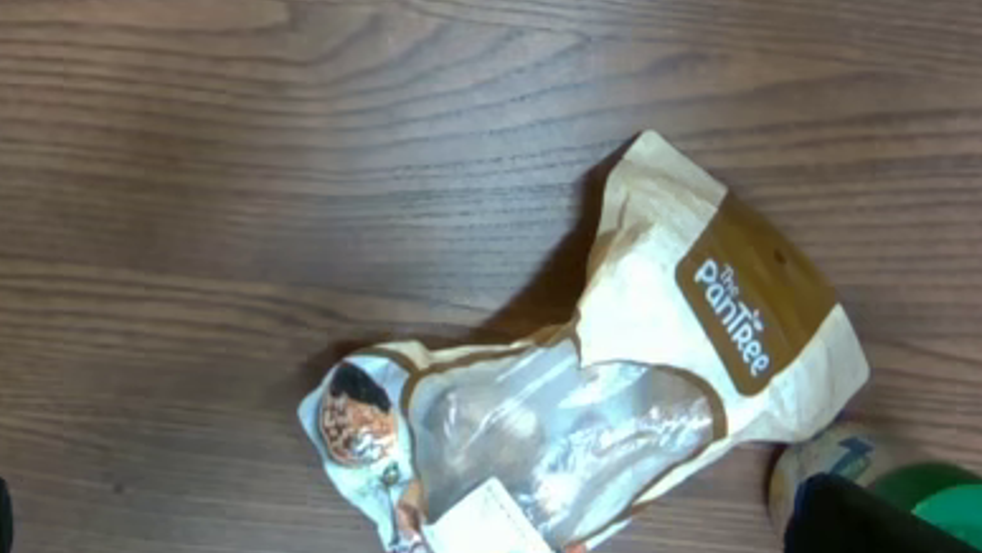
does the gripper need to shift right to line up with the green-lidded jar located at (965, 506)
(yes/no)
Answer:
yes
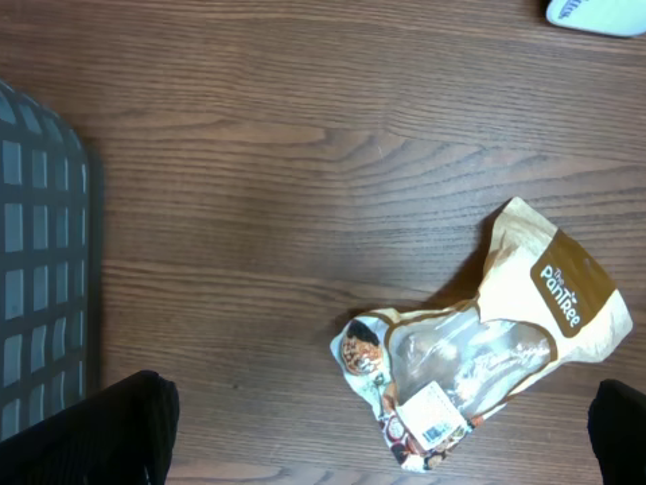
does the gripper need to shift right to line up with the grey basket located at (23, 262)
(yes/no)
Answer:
no
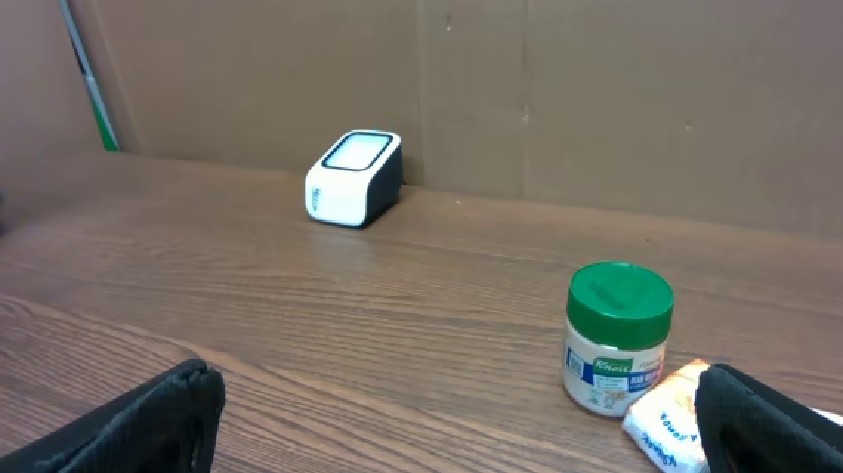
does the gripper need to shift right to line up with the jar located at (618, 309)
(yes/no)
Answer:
yes
